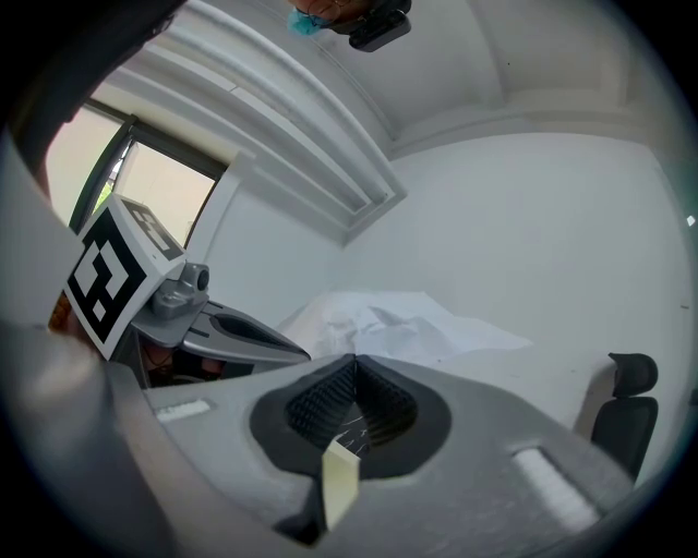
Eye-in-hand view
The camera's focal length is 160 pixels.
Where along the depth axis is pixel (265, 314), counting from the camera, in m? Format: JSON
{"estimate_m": 1.050}
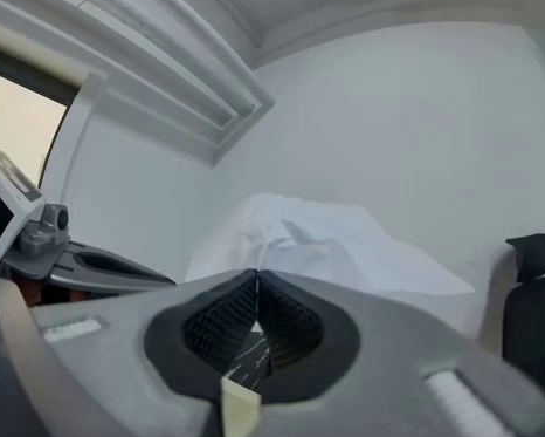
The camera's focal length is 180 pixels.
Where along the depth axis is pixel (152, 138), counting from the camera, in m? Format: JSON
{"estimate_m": 0.925}
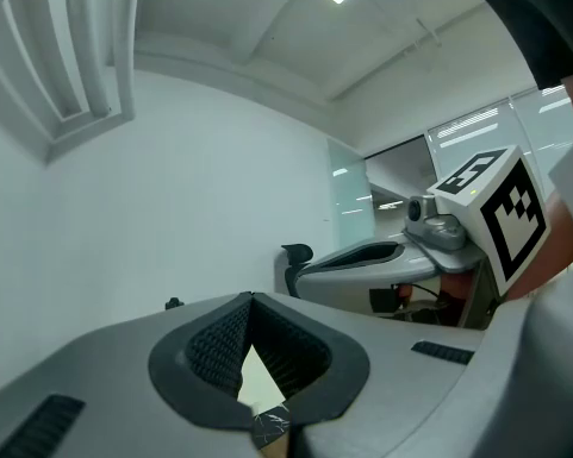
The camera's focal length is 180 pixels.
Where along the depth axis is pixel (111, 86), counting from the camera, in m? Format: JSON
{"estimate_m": 0.718}
